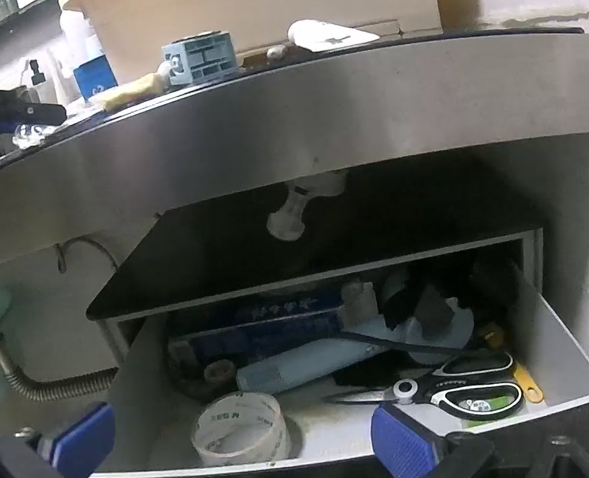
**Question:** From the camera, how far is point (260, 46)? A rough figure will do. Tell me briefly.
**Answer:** About 339 mm.

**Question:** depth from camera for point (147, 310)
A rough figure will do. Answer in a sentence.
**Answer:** It's roughly 440 mm from the lens.

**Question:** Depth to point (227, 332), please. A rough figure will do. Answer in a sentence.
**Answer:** It's roughly 535 mm from the lens.

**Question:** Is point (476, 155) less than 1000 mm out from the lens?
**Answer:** yep

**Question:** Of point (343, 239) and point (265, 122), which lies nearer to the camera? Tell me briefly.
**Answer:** Looks like point (265, 122).

